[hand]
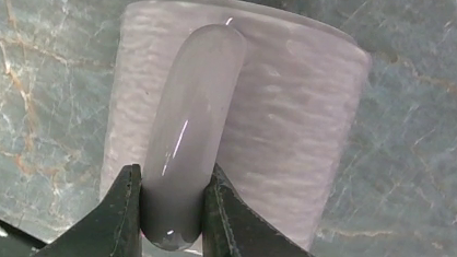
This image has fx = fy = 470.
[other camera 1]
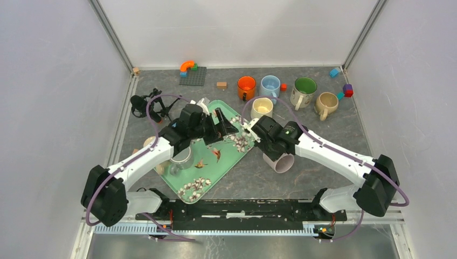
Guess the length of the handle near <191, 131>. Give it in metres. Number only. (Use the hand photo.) 0.062
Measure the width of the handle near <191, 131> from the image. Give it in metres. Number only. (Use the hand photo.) 0.018
